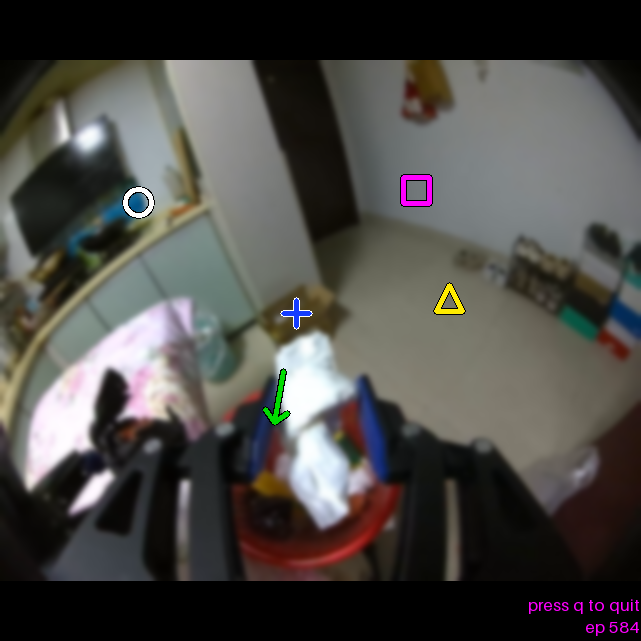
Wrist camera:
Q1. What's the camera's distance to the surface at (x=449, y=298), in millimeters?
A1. approx. 1220 millimetres

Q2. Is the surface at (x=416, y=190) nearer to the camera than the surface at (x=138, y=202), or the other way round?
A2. the surface at (x=138, y=202)

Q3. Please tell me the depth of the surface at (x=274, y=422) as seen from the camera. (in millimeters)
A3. approx. 100 millimetres

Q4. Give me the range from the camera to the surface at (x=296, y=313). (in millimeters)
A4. approx. 1058 millimetres

